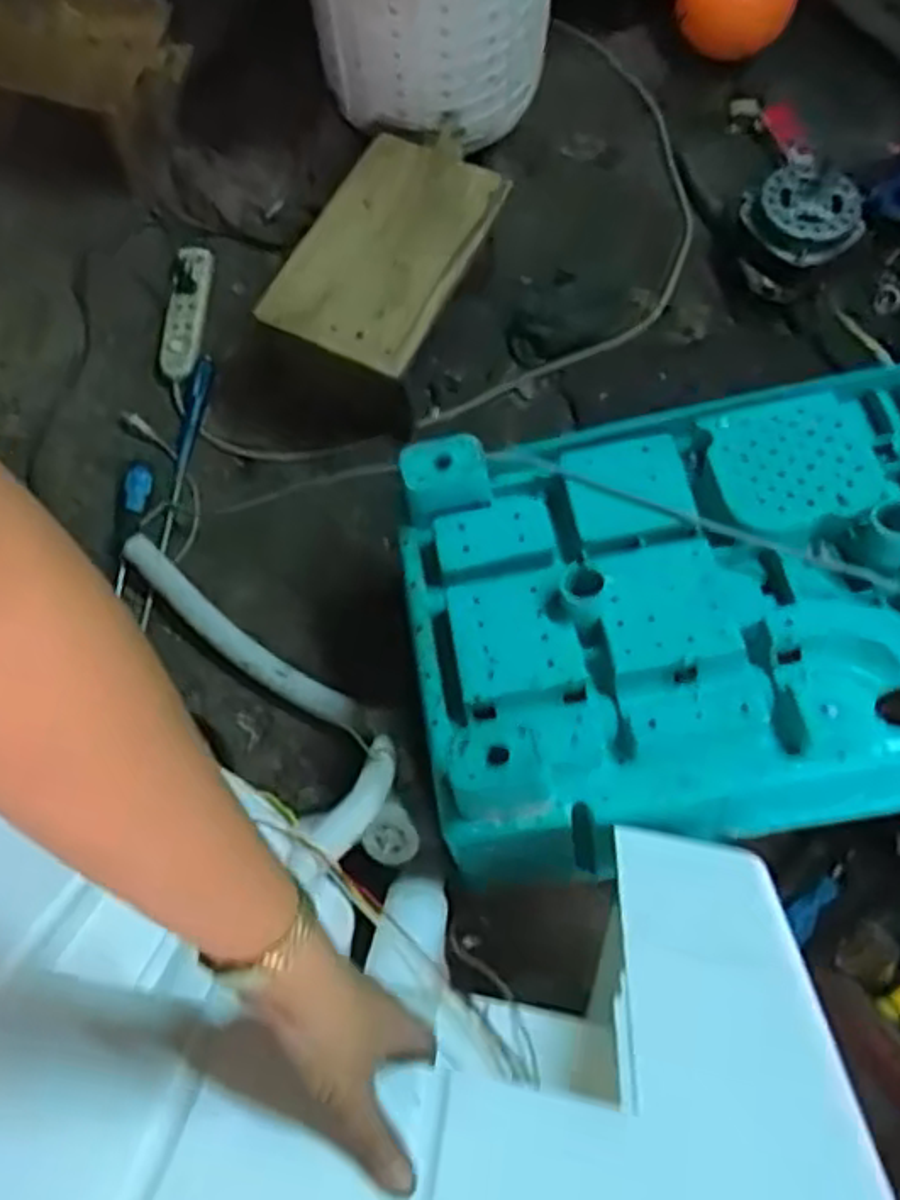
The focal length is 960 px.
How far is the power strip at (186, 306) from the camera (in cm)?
122.6
